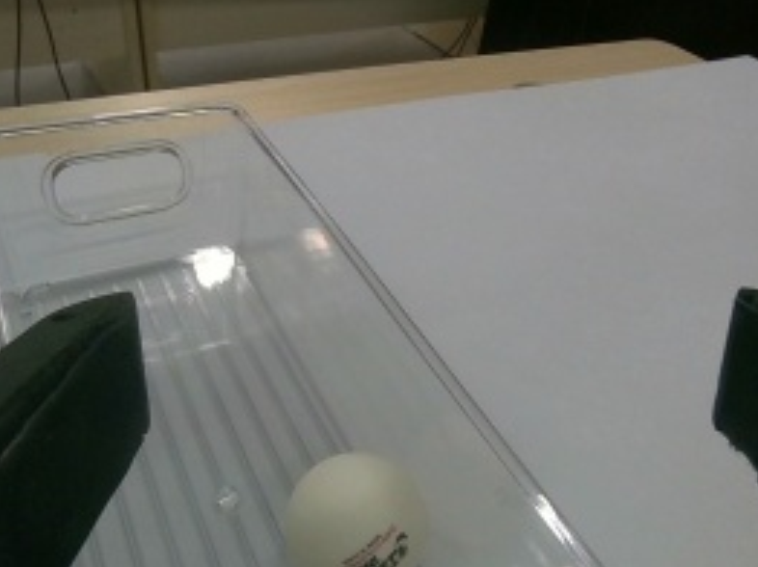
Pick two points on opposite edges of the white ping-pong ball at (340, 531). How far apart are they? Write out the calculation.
Real size ≈ 3.8 cm
Edge pixels: (288, 544), (423, 513)
Size in the image = √((423 − 288)² + (544 − 513)²) = 139 px
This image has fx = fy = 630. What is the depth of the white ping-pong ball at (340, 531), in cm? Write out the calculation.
Depth = focal length × real size / size in the image = 630 × 3.8 / 139 = 17.2 cm
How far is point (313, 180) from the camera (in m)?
0.352
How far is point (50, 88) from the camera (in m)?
1.500
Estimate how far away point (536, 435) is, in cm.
24.2
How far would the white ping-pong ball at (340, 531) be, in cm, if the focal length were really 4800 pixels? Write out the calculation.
Depth = focal length × real size / size in the image = 4800 × 3.8 / 139 = 131.2 cm
